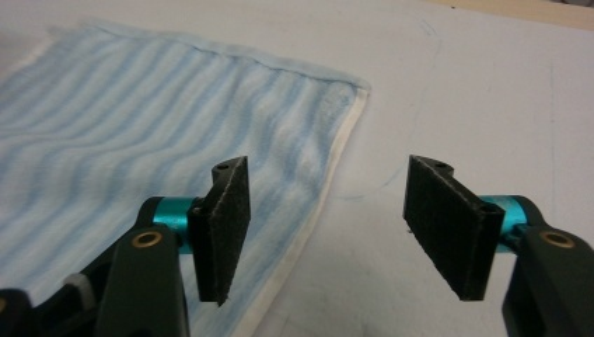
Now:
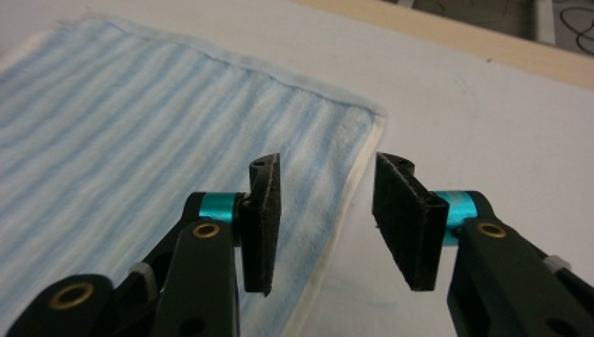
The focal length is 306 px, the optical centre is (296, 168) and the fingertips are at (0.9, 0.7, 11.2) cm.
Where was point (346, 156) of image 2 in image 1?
[329, 128]
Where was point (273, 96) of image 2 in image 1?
[259, 78]
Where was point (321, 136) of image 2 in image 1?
[305, 112]
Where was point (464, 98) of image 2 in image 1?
[430, 39]
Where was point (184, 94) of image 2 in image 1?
[174, 84]
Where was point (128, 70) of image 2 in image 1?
[120, 67]
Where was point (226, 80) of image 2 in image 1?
[214, 68]
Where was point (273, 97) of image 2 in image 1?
[259, 79]
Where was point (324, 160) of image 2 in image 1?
[309, 133]
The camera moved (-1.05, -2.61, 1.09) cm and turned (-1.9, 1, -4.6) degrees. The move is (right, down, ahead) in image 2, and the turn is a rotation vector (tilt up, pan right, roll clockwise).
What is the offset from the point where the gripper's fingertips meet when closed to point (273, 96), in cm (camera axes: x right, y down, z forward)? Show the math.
Match in image 1: (259, 78)
Lens distortion: small
Corrected for the turn = (259, 78) rotated by (1.9, -1, 4.6) degrees = (261, 64)
Parallax in y = 64 - 96 = -32 px
Pixels from centre = 64 - 168 = -104 px
Depth = (focal length × move down - pixels from centre × move ahead) / parallax = (306 × (-2.61) - (-104) × 1.09) / (-32) = (-798.66 - (-113.36)) / (-32) = -685.3 / (-32) = 21.4 cm
Right of the camera = (x - centre x) × depth / focal length = (273 - 296) × 21.4 / 306 = -1.6 cm
Down from the camera = (y - centre y) × depth / focal length = (96 - 168) × 21.4 / 306 = -5.0 cm
Offset = (right, down, depth) - fingertips = (-1.6, -5.0, 21.4) - (0.9, 0.7, 11.2) = (-2.5, -5.7, 10.2) cm
Between the fingers? no
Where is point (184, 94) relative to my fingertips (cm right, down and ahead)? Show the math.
Match in image 1: (174, 84)
Lens distortion: small
Corrected for the turn = (174, 84) rotated by (1.9, -1, 4.6) degrees = (174, 62)
Parallax in y = 62 - 94 = -32 px
Pixels from centre = 62 - 168 = -106 px
Depth = (focal length × move down - pixels from centre × move ahead) / parallax = (306 × (-2.61) - (-106) × 1.09) / (-32) = (-798.66 - (-115.54)) / (-32) = -683.12 / (-32) = 21.3 cm
Right of the camera = (x - centre x) × depth / focal length = (184 - 296) × 21.3 / 306 = -7.8 cm
Down from the camera = (y - centre y) × depth / focal length = (94 - 168) × 21.3 / 306 = -5.2 cm
Offset = (right, down, depth) - fingertips = (-7.8, -5.2, 21.3) - (0.9, 0.7, 11.2) = (-8.7, -5.9, 10.1) cm
Between the fingers? no
